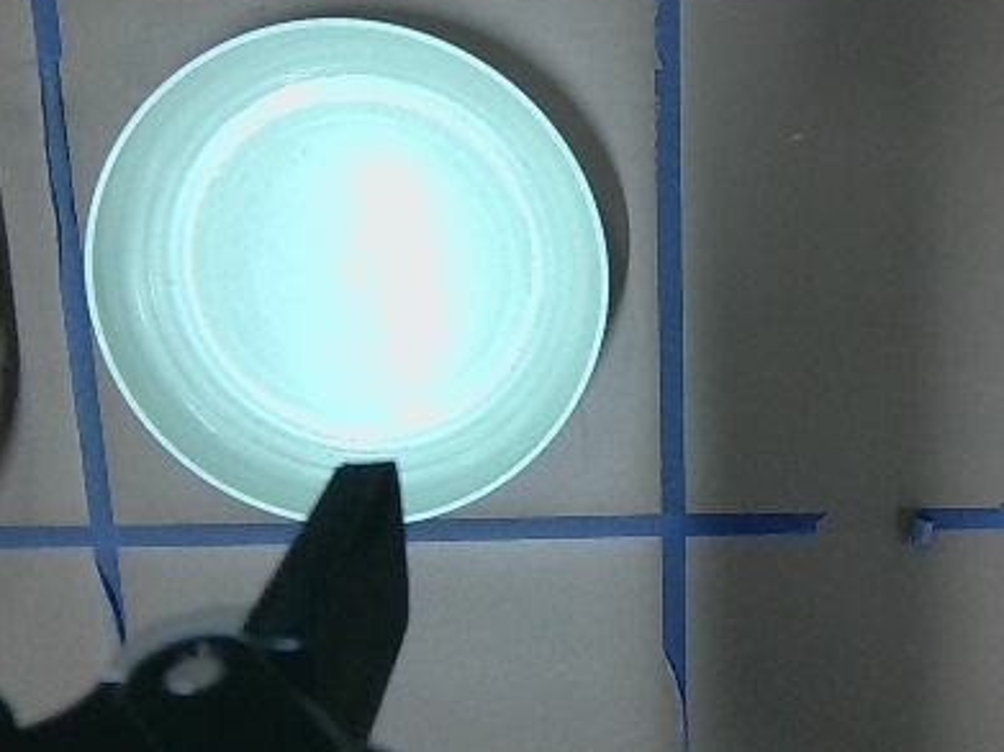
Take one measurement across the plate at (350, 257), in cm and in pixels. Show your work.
True size: about 19.7 cm
Edges: (85, 262), (606, 273)
Size in pixels = sqrt((606 - 85)^2 + (273 - 262)^2) = 521 px
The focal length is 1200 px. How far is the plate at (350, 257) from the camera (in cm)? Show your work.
Distance from the camera = focal length * true size / size in pixels = 1200 * 19.7 / 521 = 45.4 cm
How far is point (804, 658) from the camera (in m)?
0.516
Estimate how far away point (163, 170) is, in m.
0.455
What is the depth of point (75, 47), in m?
0.460
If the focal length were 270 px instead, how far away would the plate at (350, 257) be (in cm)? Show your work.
Distance from the camera = focal length * true size / size in pixels = 270 * 19.7 / 521 = 10.2 cm
